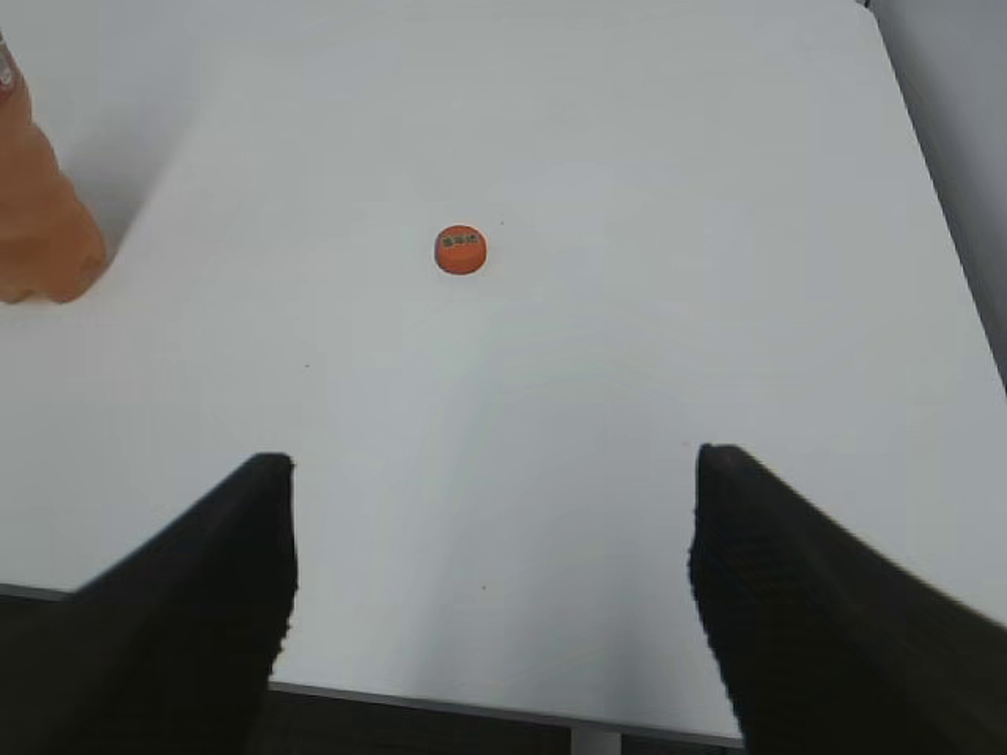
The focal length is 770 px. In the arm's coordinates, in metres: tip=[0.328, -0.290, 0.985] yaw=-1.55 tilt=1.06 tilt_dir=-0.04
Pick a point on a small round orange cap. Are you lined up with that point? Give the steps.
Small round orange cap: at (460, 252)
Spot straight below the gripper: (436, 751)
Error right in the picture ≈ 0.005 m
Error up in the picture ≈ 0.247 m
Picture right, in the arm's axes = (cos(yaw), sin(yaw)) = (cos(-1.55), sin(-1.55)) = (0.021, -1.000)
Picture up, in the arm's axes = (-sin(yaw), cos(yaw)) = (1.000, 0.021)
Move = error right × picture right + error up × picture up = 0.005 × (0.021, -1.000) + 0.247 × (1.000, 0.021) = (0.247, 0.000) m
New position = tip + move = (0.328, -0.290) + (0.247, 0.000) = (0.575, -0.290) m
Distance to move = √(0.247² + 0.000²) = 0.247 m
Lined up (within 0.02 m)? 0.247 ≥ 0.02, so no
